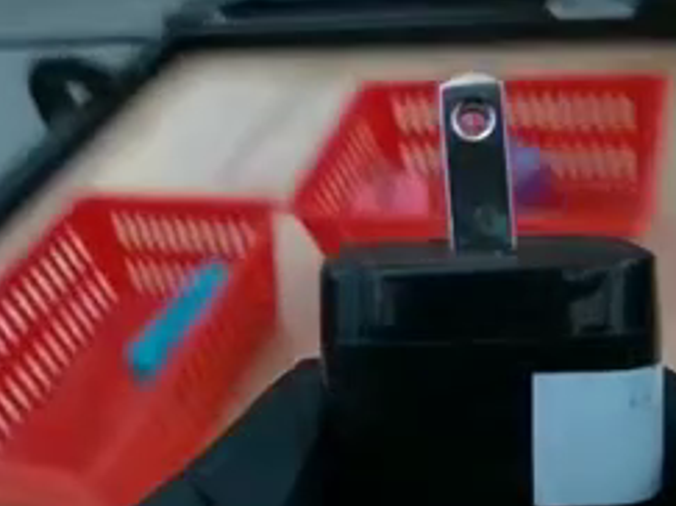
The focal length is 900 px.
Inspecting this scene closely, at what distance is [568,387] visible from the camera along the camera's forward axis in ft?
0.264

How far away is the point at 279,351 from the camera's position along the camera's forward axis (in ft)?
1.304

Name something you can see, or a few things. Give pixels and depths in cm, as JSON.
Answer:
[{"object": "black block", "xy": [493, 432], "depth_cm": 8.2}]

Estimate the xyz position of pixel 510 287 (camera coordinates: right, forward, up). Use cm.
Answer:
(1.6, 8.0, -0.3)

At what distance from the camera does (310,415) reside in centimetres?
9.0

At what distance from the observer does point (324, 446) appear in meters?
0.085

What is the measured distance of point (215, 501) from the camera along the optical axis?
0.072 metres

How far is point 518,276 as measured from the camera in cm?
8.0

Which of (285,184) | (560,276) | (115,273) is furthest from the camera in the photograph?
(285,184)

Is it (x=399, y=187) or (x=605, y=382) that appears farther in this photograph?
(x=399, y=187)

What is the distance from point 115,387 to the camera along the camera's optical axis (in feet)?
1.323

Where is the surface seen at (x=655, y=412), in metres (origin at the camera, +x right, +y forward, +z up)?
(0.029, 0.081, -0.015)

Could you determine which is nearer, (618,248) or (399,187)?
(618,248)

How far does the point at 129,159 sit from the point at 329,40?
16.1 cm

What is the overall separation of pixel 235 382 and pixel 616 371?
0.308 m

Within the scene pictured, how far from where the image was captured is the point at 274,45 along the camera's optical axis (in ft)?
2.104

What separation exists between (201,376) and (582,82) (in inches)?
8.59

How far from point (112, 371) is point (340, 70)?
27.4 cm
